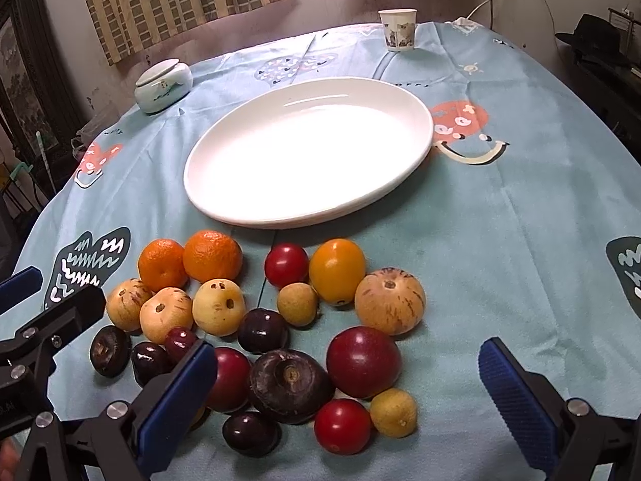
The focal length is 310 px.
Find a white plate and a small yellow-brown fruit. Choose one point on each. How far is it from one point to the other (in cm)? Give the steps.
White plate: pixel (309, 152), depth ≈ 31.2 cm
Small yellow-brown fruit: pixel (389, 302), depth ≈ 17.0 cm
Gap in the image plane ≈ 14.5 cm
Depth gap = 31.2 - 17.0 = 14.2 cm
Straight-line distance = sqrt(gap in the image plane^2 + depth gap^2) = sqrt(14.5^2 + 14.2^2) = 20.3 cm
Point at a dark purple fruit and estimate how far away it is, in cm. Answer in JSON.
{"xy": [290, 385], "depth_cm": 15.6}
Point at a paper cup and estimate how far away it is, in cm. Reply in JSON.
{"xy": [397, 21], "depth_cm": 45.0}
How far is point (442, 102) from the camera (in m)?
0.350
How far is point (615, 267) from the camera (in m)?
0.180
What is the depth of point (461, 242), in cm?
22.4
